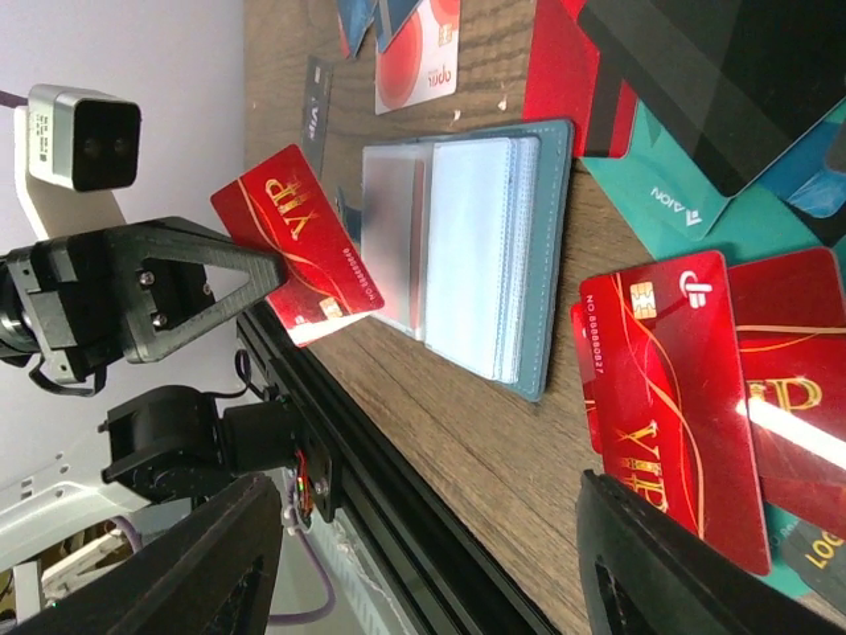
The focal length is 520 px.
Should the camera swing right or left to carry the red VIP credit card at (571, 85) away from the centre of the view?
left
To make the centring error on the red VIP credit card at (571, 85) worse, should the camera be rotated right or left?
left
